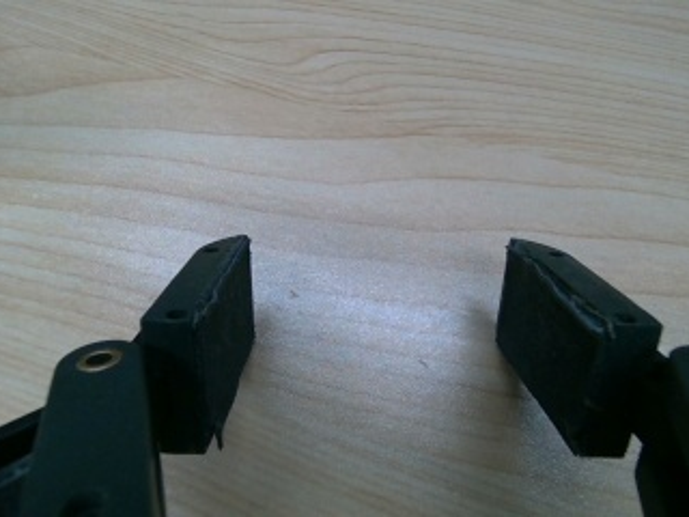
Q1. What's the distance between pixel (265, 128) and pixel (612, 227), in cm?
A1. Roughly 9.9 cm in a straight line.

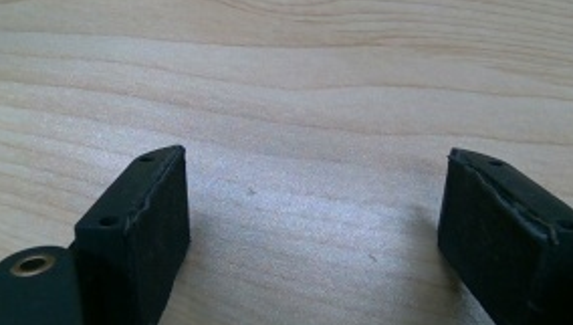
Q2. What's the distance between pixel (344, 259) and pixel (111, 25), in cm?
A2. Roughly 10.3 cm in a straight line.

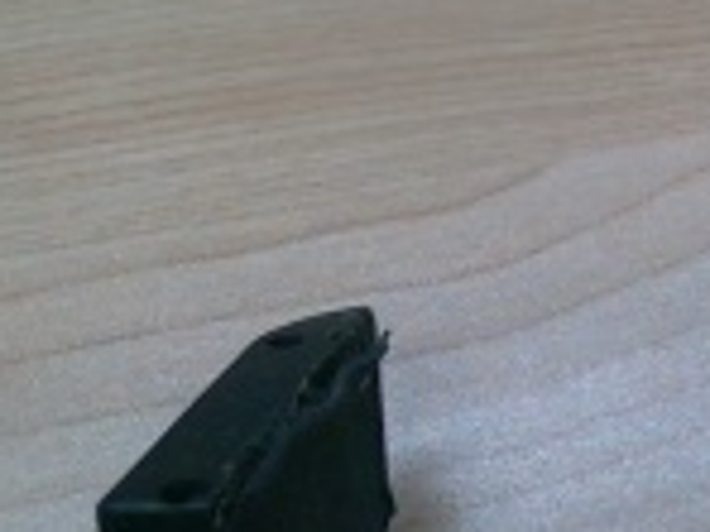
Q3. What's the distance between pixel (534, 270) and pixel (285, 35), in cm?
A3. Roughly 5.2 cm in a straight line.

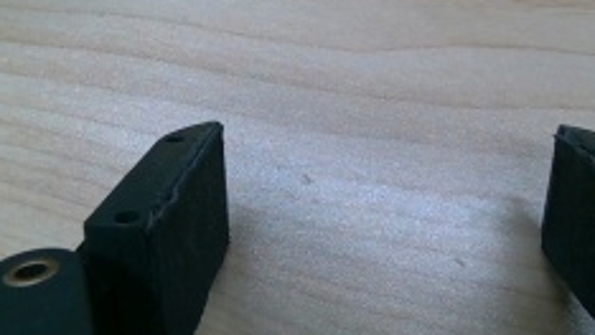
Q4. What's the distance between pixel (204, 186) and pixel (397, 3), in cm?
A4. Roughly 7.6 cm in a straight line.

